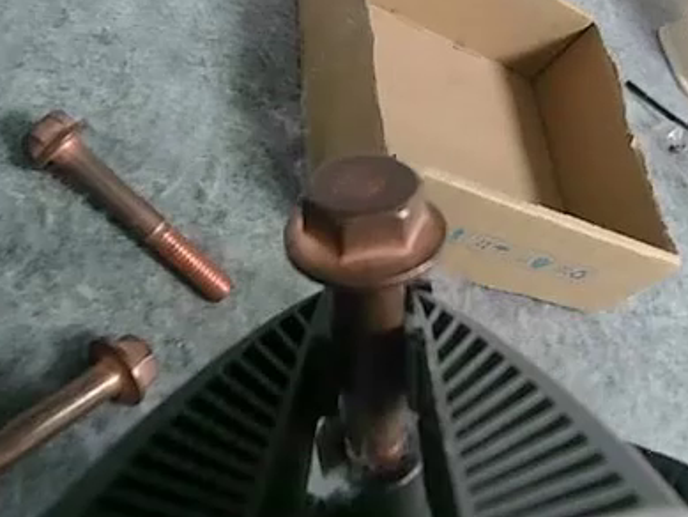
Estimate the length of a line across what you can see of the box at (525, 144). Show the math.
Actual size ≈ 17.9 cm
Edge pixels: (299, 19), (663, 221)
Size in the image = √((663 − 299)² + (221 − 19)²) = 416 px
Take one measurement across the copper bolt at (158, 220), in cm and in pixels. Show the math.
Actual size ≈ 6.9 cm
Edge pixels: (35, 124), (226, 273)
Size in the image = √((226 − 35)² + (273 − 124)²) = 242 px
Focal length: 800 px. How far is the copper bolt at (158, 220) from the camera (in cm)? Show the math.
Depth = focal length × actual size / size in the image = 800 × 6.9 / 242 = 22.8 cm
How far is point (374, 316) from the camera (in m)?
0.110
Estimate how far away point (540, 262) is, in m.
0.310
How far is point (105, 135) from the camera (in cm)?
25.4
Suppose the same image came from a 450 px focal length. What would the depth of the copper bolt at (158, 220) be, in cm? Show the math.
Depth = focal length × actual size / size in the image = 450 × 6.9 / 242 = 12.8 cm
